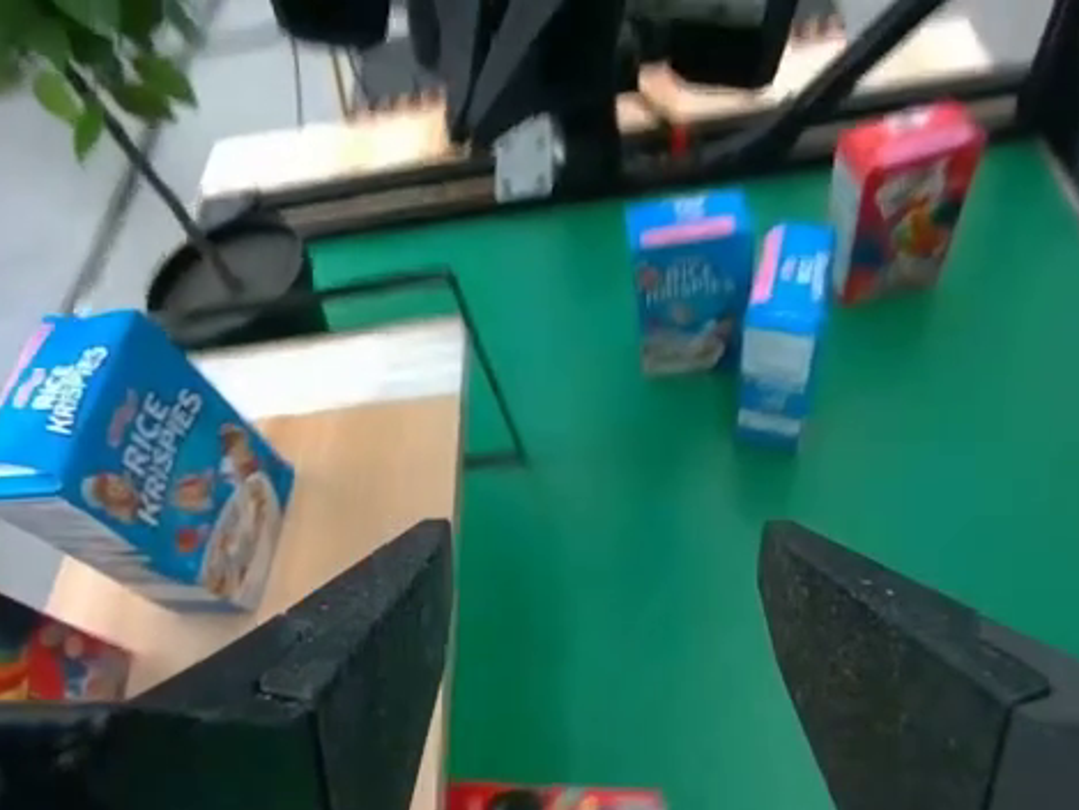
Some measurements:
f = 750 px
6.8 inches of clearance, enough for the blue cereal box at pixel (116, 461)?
Yes.
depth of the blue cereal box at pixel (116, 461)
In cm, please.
24.8 centimeters.
